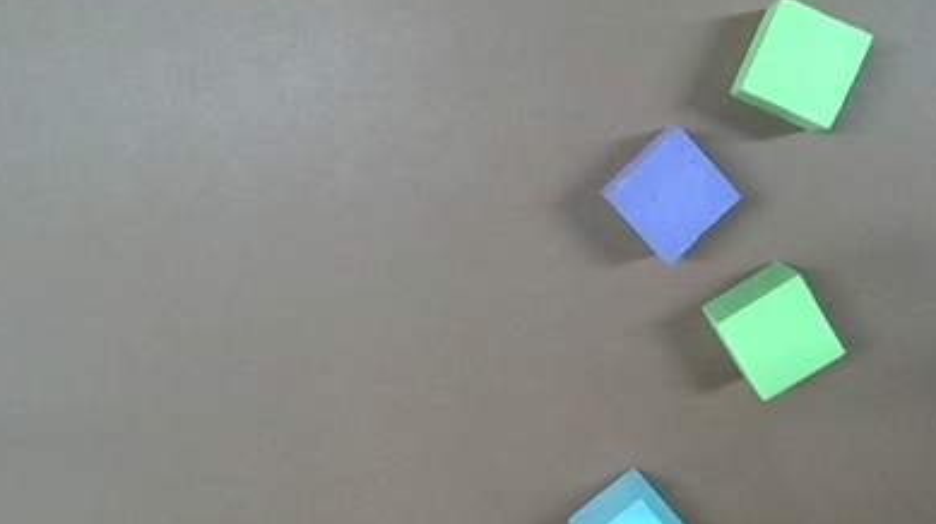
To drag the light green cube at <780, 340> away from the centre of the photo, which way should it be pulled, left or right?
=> right
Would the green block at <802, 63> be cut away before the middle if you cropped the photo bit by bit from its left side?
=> no
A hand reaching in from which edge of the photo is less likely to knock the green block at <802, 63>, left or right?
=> left
